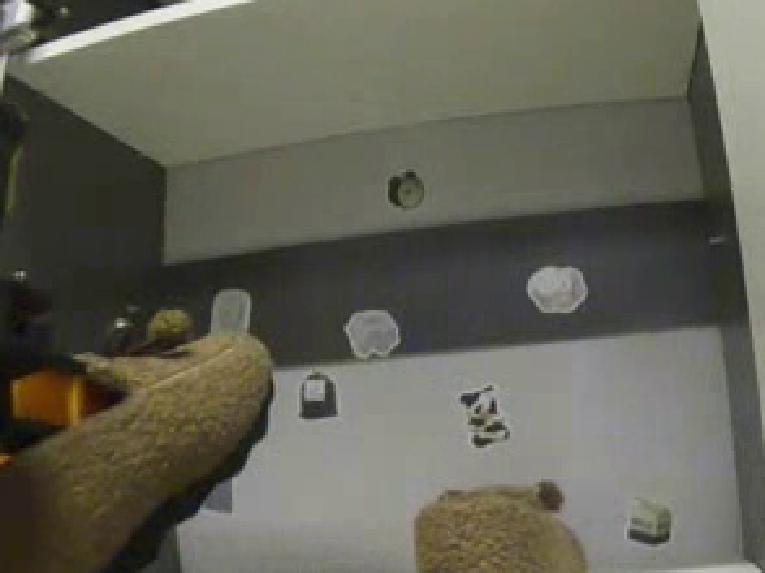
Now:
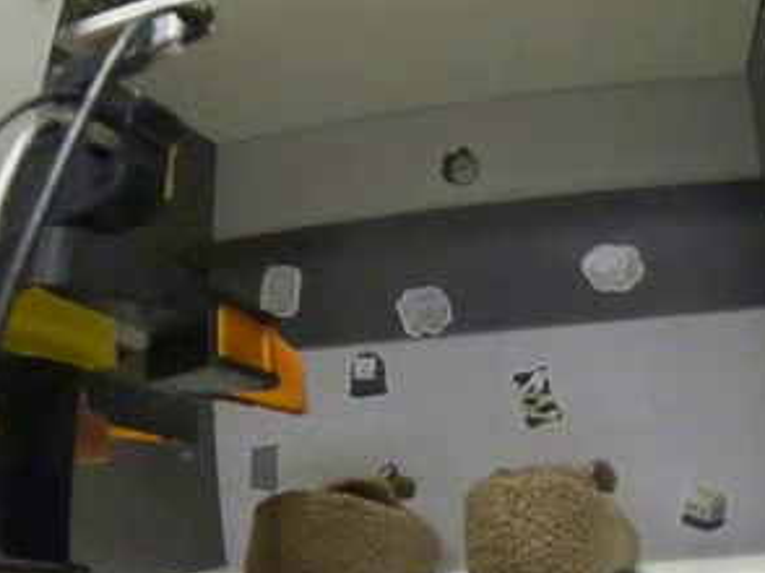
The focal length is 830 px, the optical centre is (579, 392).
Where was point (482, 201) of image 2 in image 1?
[429, 224]
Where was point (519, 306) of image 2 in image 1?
[465, 327]
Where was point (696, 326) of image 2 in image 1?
[638, 346]
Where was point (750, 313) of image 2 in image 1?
[691, 333]
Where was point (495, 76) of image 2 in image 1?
[440, 101]
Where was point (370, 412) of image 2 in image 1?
[322, 434]
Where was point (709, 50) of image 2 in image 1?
[650, 74]
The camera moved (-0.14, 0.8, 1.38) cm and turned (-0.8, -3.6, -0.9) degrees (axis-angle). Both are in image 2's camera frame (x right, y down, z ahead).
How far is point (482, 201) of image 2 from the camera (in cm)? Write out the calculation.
Same point in image 1: (429, 224)
Lens distortion: too large to triangulate
Depth by eye ≈ 69.7 cm
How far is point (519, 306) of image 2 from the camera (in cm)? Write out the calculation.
Same point in image 1: (465, 327)
Lens distortion: too large to triangulate
Depth by eye ≈ 69.1 cm
